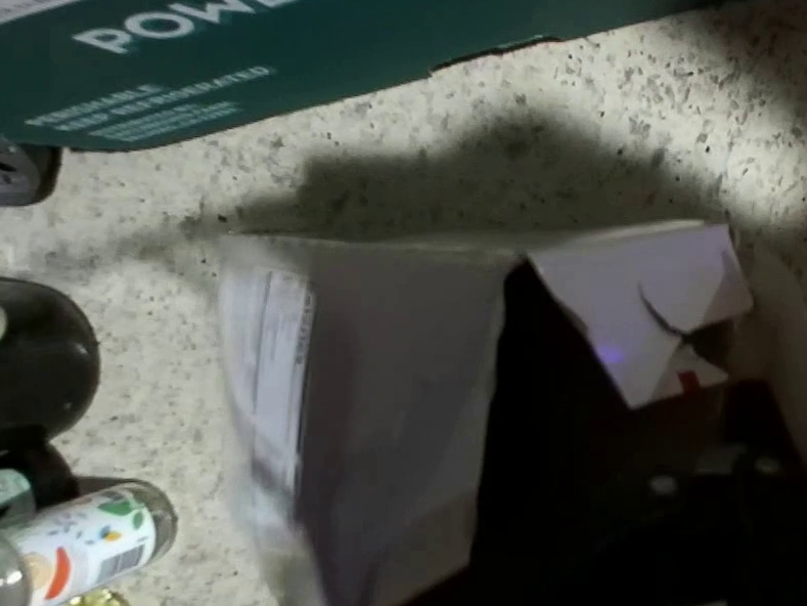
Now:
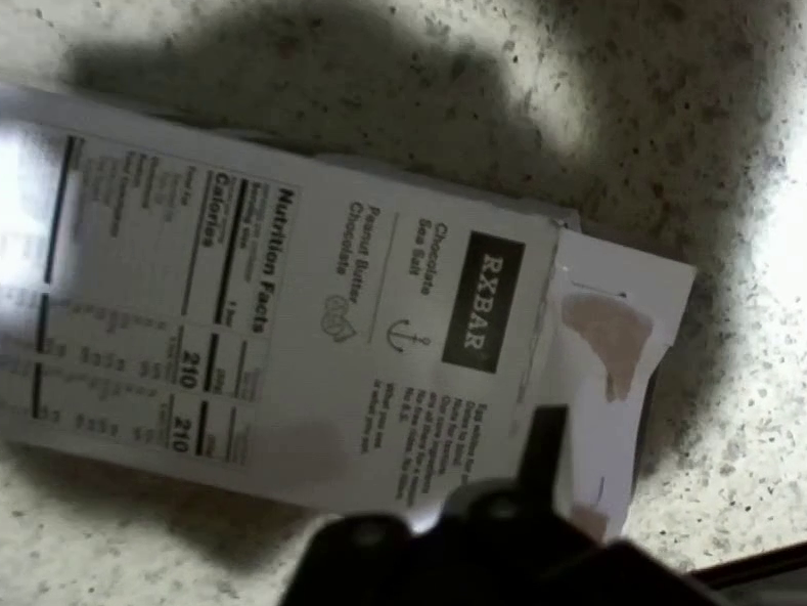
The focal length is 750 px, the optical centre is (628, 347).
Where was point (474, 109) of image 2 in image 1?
[669, 194]
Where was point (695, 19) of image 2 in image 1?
out of view
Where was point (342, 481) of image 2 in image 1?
hidden
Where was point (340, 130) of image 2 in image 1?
[554, 218]
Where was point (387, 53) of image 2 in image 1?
[596, 151]
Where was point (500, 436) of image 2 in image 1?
hidden
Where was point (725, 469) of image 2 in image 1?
out of view
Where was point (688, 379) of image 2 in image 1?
out of view
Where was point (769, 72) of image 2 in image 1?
out of view
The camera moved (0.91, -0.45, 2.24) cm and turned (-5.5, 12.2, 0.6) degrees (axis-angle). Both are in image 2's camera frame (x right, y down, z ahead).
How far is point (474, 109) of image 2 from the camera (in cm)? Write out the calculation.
Match in image 1: (669, 194)
Lens distortion: small
Without the rotation = (669, 194) rotated by (5.5, -12.2, -0.6) degrees = (505, 115)
Shift in x = 505 - 474 = 31 px
Pixels from centre = 505 - 628 = -123 px
Depth = (focal length * move right - pixels from centre * move ahead) / shift = (750 * 0.91 - (-123) * 2.24) / 31 = (682.5 - (-275.52)) / 31 = 958.02 / 31 = 30.9 cm
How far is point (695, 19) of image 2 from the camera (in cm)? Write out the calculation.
Match in image 1: out of view, so can't triangulate
Depth by eye: about 29.6 cm
